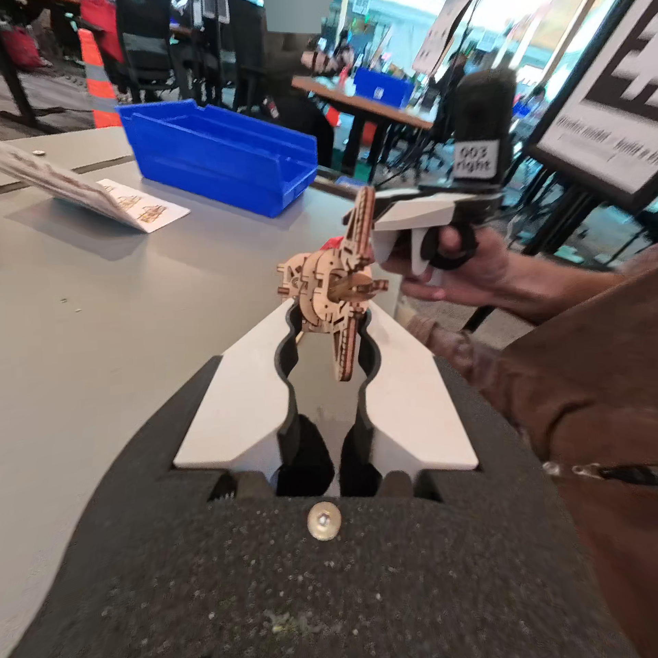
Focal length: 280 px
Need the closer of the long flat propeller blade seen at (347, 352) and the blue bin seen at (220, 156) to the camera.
The long flat propeller blade
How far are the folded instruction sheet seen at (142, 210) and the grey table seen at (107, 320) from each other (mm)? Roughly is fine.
~244mm
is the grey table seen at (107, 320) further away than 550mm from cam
No
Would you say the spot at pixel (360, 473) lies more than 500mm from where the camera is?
No
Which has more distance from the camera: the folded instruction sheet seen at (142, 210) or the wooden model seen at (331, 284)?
The folded instruction sheet
